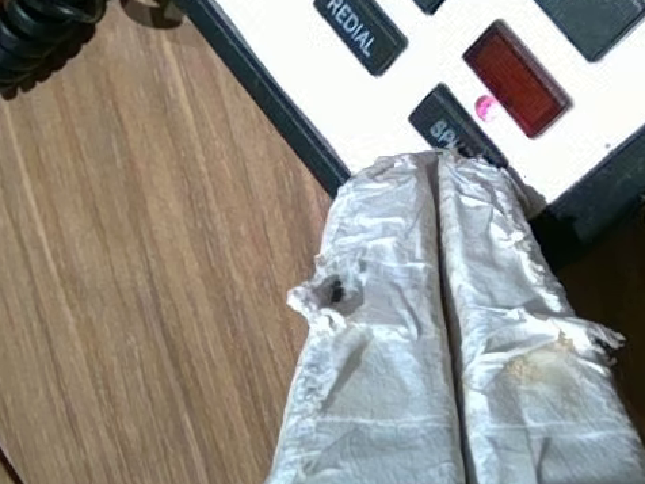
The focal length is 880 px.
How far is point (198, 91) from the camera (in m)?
0.186
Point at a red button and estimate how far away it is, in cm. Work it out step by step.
Location: (529, 94)
Edge pixels: (479, 38), (552, 123)
Size in the image = sqrt((552 - 479)**2 + (123 - 38)**2) = 112 px
Real size ~ 1.5 cm
Distance from the camera = focal length * real size / size in the image = 880 * 1.5 / 112 = 11.8 cm
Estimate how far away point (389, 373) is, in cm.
8.6
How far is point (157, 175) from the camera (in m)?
0.197
